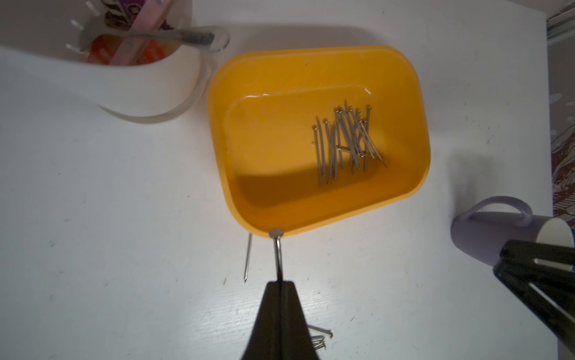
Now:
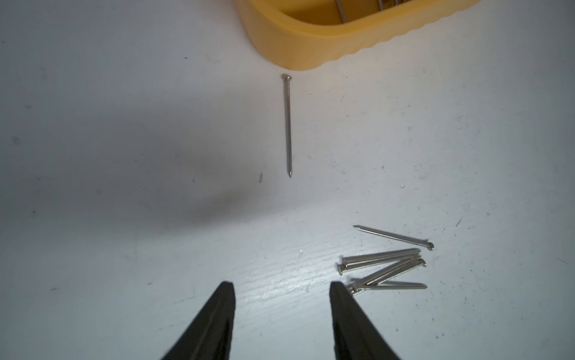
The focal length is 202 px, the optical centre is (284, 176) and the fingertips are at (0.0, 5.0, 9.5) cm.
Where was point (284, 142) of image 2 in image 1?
[245, 259]
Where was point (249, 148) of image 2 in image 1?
[220, 262]
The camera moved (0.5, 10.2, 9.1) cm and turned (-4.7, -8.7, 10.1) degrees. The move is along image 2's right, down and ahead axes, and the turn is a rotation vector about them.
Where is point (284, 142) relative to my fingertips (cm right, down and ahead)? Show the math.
In image 1: (245, 259)
Lens distortion: small, but non-square pixels can throw off triangulation
Estimated depth ≈ 16.5 cm
Right of the camera ≈ 0.0 cm
Down from the camera ≈ -2.6 cm
From the fingertips = (right, down, depth) - fingertips = (0.0, -2.6, 16.5) - (0.0, 5.0, 9.5) = (0.0, -7.6, 7.0) cm
Between the fingers? no
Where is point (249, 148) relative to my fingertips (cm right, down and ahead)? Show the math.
In image 1: (220, 262)
Lens distortion: small, but non-square pixels can throw off triangulation
Estimated depth ≈ 16.1 cm
Right of the camera ≈ -2.8 cm
Down from the camera ≈ -2.0 cm
From the fingertips = (right, down, depth) - fingertips = (-2.8, -2.0, 16.1) - (0.0, 5.0, 9.5) = (-2.8, -7.0, 6.6) cm
Between the fingers? no
